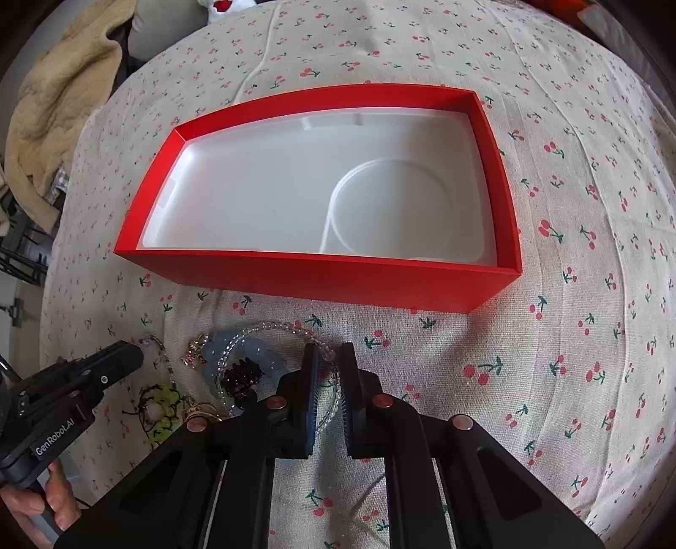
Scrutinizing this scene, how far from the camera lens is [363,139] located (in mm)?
108

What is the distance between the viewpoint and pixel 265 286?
0.117 m

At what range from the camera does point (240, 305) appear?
13.8 cm

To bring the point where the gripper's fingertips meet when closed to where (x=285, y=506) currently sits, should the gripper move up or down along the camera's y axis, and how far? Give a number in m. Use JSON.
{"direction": "down", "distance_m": 0.079}

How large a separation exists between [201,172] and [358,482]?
18.6cm

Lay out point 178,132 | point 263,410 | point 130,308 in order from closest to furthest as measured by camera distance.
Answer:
point 263,410
point 178,132
point 130,308

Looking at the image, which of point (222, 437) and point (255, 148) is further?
point (255, 148)

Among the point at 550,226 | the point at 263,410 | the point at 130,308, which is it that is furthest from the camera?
the point at 130,308

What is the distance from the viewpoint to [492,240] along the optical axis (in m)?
0.077

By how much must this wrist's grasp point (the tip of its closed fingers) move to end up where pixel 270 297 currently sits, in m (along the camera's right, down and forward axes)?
(-0.033, -0.030, 0.004)

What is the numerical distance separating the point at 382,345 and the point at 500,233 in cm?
7.1

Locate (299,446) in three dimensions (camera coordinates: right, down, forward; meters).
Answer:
(-0.009, 0.046, 0.064)

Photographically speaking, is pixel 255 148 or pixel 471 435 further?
pixel 255 148

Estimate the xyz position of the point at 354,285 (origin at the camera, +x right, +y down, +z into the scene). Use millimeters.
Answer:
(8, 0, 92)

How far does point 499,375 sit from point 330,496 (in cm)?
10.0

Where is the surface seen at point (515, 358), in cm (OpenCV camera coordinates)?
(8.5, 3.4, 9.5)

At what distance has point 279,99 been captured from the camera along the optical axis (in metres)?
0.108

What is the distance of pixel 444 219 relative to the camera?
0.089 meters

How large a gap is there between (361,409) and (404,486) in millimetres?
32

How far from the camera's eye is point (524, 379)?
9.2 centimetres

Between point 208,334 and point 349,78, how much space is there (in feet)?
0.691

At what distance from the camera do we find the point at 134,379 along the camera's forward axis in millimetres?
143

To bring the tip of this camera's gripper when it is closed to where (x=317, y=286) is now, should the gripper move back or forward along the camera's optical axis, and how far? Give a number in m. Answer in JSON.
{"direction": "back", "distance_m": 0.028}

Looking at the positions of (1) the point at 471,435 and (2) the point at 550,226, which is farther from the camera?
(2) the point at 550,226

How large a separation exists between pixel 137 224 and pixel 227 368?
9.7cm

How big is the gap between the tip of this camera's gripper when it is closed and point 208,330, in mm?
76

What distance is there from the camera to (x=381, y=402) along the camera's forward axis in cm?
7.6
